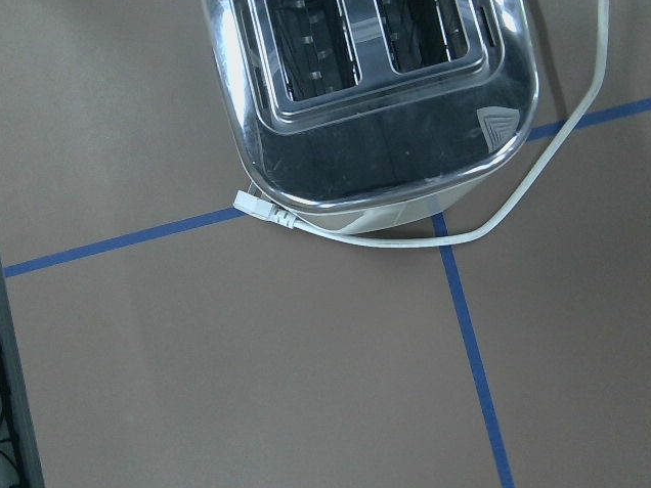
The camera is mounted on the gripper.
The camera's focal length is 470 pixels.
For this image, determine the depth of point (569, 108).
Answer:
0.389 meters
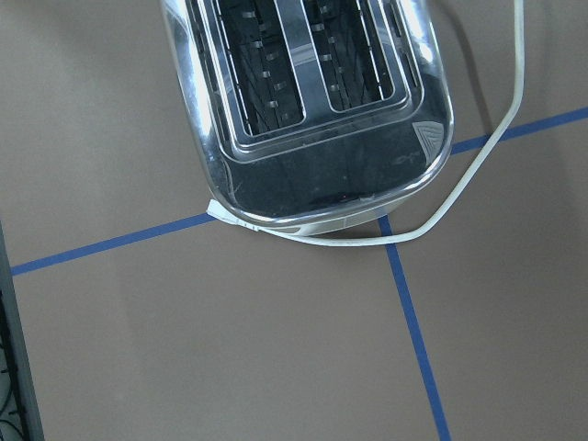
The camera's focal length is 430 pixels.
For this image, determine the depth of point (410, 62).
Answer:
0.234 meters
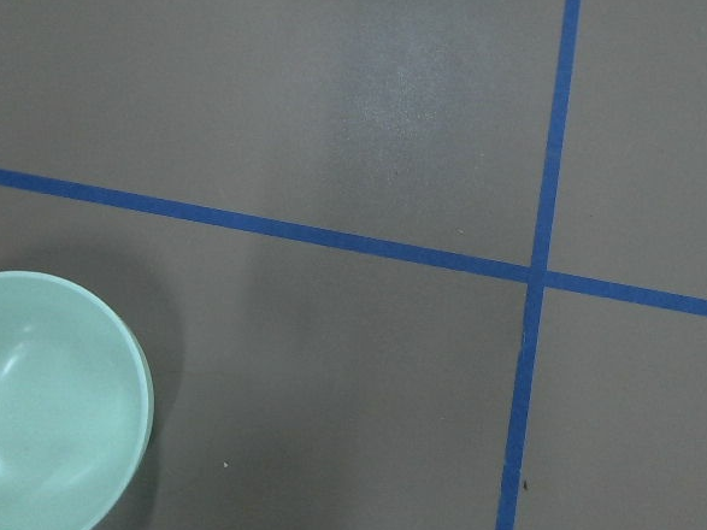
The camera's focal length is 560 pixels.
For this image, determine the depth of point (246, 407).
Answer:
0.318 meters
